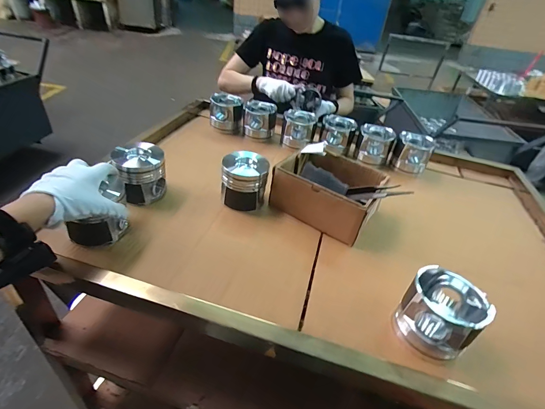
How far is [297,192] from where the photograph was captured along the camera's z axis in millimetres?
592

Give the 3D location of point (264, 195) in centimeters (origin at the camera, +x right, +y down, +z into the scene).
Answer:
(-1.6, -1.9, 64.6)

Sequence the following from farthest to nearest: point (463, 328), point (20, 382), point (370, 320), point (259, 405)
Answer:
1. point (20, 382)
2. point (259, 405)
3. point (370, 320)
4. point (463, 328)

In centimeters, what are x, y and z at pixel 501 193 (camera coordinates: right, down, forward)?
(59.8, -2.8, 80.6)

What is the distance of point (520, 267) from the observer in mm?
596

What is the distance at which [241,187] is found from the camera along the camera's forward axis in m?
0.62

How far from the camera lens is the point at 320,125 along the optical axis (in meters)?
0.88

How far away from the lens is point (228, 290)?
0.47 m

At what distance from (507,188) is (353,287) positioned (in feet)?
2.01

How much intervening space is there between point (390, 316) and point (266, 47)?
1121 mm

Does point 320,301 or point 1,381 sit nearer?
point 320,301

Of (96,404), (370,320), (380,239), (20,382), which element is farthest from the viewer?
(20,382)

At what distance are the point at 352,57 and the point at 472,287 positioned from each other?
108.3cm

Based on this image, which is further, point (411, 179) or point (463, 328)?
point (411, 179)

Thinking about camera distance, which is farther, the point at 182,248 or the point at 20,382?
the point at 20,382

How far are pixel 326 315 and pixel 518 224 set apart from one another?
0.53 meters

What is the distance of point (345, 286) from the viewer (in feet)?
1.69

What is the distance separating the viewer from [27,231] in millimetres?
366

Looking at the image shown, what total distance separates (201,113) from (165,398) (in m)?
0.78

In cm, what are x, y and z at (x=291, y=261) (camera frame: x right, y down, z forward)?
(3.4, 10.0, 54.7)

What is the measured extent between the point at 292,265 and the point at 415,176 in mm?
495

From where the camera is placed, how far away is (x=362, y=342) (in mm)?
431

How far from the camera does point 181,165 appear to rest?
80.9cm
